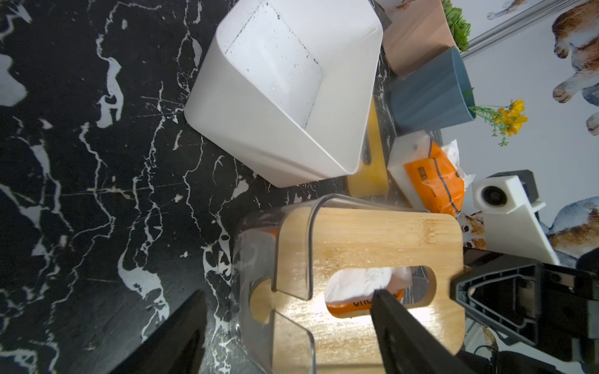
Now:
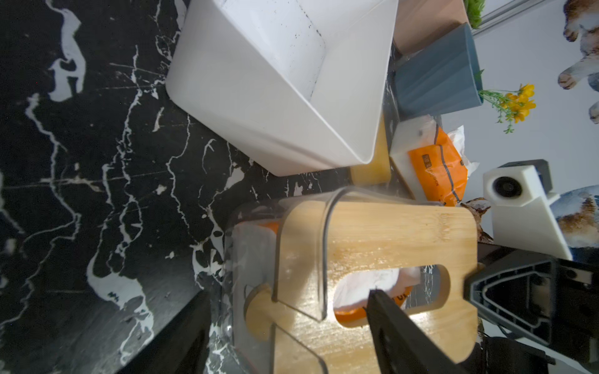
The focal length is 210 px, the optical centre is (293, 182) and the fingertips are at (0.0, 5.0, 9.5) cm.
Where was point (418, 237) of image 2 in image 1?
[403, 240]
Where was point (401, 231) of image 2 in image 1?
[387, 234]
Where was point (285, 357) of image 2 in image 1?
[281, 336]
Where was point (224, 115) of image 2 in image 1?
[231, 135]
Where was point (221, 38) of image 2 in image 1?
[227, 78]
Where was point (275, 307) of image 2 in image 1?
[274, 296]
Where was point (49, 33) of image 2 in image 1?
[98, 76]
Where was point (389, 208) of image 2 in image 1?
[375, 214]
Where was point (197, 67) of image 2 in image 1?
[209, 98]
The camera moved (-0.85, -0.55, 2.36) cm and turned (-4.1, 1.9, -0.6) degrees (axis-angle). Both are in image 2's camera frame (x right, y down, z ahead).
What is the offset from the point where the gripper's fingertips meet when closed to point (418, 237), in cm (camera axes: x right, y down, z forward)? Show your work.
Same point in image 1: (403, 240)
Lens distortion: small
With the camera's turn undone = (403, 240) rotated by (4.1, -1.9, 0.6) degrees = (392, 224)
Shift in x = 392 - 418 = -26 px
Pixels from centre = 392 - 293 = 99 px
Depth = (focal length · move right - pixels from centre · move ahead) / shift = (210 · (-0.85) - 99 · 2.36) / (-26) = (-178.5 - 233.64) / (-26) = -412.14 / (-26) = 15.9 cm
Right of the camera ≈ 9.6 cm
Down from the camera ≈ 3.9 cm
Offset = (right, down, depth) - fingertips = (9.6, 3.9, 15.9) - (0.0, 5.0, 9.5) = (9.6, -1.1, 6.4) cm
Would the fingertips close on that exact spot? no
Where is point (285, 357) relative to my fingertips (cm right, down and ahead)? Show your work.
Same point in image 1: (281, 336)
Lens distortion: small
With the camera's turn undone = (281, 336) rotated by (4.1, -1.9, 0.6) degrees = (273, 314)
Shift in y = 314 - 357 = -43 px
Pixels from centre = 314 - 182 = 132 px
Depth = (focal length · move down - pixels from centre · move ahead) / shift = (210 · (-0.55) - 132 · 2.36) / (-43) = (-115.5 - 311.52) / (-43) = -427.02 / (-43) = 9.9 cm
Right of the camera ≈ -0.4 cm
Down from the camera ≈ 7.8 cm
Offset = (right, down, depth) - fingertips = (-0.4, 7.8, 9.9) - (0.0, 5.0, 9.5) = (-0.4, 2.8, 0.4) cm
Would the fingertips close on that exact spot? no
